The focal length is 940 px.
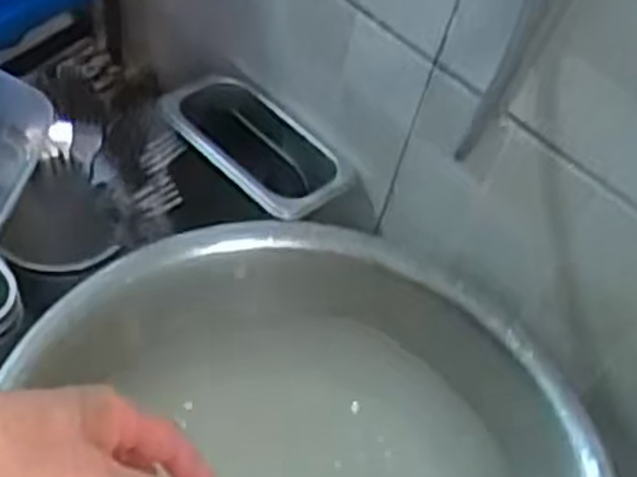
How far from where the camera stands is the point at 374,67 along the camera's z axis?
0.775m

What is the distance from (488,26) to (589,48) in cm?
7.4

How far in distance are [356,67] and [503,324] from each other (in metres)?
0.240

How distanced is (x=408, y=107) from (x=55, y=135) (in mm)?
309

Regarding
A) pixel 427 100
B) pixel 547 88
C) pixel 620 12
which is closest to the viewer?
pixel 620 12

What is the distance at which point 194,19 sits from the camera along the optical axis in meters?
1.003

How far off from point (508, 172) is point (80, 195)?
35.8cm

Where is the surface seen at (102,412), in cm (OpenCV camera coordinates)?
(-9.5, 7.7, 40.6)

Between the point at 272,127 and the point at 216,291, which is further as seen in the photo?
the point at 272,127

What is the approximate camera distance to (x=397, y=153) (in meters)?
0.812

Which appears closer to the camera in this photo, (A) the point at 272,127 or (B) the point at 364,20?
(B) the point at 364,20

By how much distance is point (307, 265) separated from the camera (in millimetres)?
782

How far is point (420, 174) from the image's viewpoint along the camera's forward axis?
31.31 inches

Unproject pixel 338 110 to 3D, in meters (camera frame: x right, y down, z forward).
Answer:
(0.016, -0.116, 0.861)

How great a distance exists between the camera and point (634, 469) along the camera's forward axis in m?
0.823

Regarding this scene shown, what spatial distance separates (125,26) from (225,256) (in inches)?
16.38

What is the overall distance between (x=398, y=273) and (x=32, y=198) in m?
0.324

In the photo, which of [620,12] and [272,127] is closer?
[620,12]

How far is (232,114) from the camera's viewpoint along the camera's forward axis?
33.93 inches

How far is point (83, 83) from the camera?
110.9 cm

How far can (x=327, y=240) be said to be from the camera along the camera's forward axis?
77.9 centimetres

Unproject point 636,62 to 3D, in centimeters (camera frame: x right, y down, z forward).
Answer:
(19.3, -10.8, 60.7)

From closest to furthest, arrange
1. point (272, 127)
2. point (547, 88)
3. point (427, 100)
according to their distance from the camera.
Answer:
point (547, 88) → point (427, 100) → point (272, 127)
